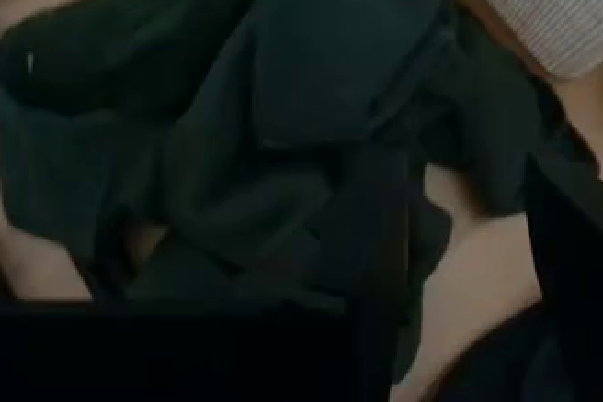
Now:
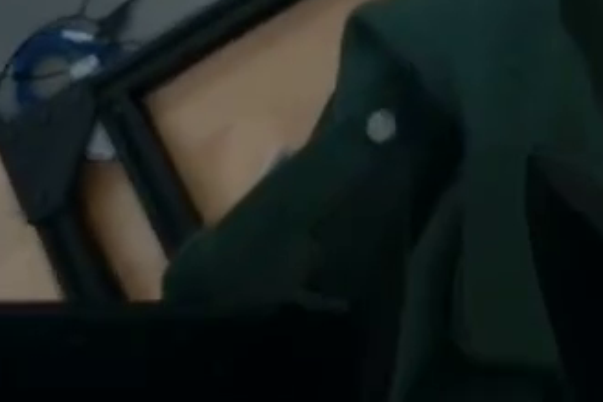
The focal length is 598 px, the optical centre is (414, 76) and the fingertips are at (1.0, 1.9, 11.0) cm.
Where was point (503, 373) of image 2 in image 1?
[295, 159]
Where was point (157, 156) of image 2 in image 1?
out of view
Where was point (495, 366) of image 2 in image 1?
[288, 151]
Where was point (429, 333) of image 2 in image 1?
[234, 123]
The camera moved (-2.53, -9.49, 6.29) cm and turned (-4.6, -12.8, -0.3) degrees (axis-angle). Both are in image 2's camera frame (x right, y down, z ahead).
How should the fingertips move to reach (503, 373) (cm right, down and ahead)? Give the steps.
Match in image 1: (295, 159)
Lens distortion: small
Without the rotation = (295, 159) rotated by (4.6, 12.8, 0.3) degrees = (430, 109)
Shift in y = 109 − 373 = -264 px
Pixels from centre = 109 − 76 = 33 px
Depth = (focal length × move down − pixels from centre × move ahead) ÷ shift = (598 × (-9.49) − 33 × 6.29) ÷ (-264) = (-5675.02 − 207.57) ÷ (-264) = -5882.59 ÷ (-264) = 22.3 cm
Right of the camera = (x − centre x) × depth ÷ focal length = (503 − 414) × 22.3 ÷ 598 = 3.3 cm
Down from the camera = (y − centre y) × depth ÷ focal length = (373 − 76) × 22.3 ÷ 598 = 11.1 cm
From the fingertips = (right, down, depth) − fingertips = (3.3, 11.1, 22.3) − (1.0, 1.9, 11.0) = (2.3, 9.2, 11.3) cm
Would the fingertips close on that exact spot? no
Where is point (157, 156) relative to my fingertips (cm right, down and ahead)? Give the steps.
Match in image 1: out of view, so can't triangulate
Depth ≈ 31.6 cm
Right of the camera = (x − centre x) × depth ÷ focal length = (157 − 414) × 31.6 ÷ 598 = -13.6 cm
Down from the camera = (y − centre y) × depth ÷ focal length = (156 − 76) × 31.6 ÷ 598 = 4.2 cm
From the fingertips = (right, down, depth) − fingertips = (-13.6, 4.2, 31.6) − (1.0, 1.9, 11.0) = (-14.6, 2.3, 20.6) cm
Would the fingertips close on that exact spot? no
